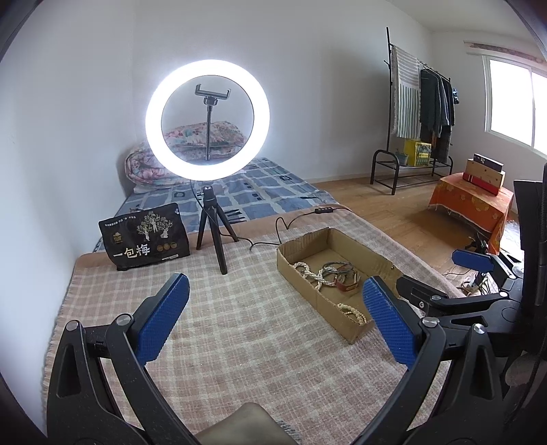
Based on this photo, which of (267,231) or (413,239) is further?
(413,239)

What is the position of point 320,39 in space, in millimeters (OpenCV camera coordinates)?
(423, -1614, 1388)

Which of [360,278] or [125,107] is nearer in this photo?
[360,278]

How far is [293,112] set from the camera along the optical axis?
5.464 feet

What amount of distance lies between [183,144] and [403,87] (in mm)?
1996

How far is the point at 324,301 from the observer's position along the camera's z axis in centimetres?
33.0

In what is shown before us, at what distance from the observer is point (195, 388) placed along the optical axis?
22.6cm

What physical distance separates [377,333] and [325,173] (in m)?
1.89

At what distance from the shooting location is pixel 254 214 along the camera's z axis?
0.79 meters

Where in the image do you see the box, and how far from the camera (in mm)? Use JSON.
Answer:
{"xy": [362, 253], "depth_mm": 457}

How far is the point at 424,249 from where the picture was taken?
1.02 metres

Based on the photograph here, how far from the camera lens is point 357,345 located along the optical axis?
0.29m

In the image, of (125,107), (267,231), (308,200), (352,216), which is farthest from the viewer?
(125,107)

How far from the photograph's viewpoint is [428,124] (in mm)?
1661

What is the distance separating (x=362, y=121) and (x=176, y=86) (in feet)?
6.88

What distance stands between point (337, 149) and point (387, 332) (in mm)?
2115

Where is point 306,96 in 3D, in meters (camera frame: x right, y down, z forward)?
(0.281, -1.052, 1.631)

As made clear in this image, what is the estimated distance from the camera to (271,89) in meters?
1.51

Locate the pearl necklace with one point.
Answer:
(314, 276)
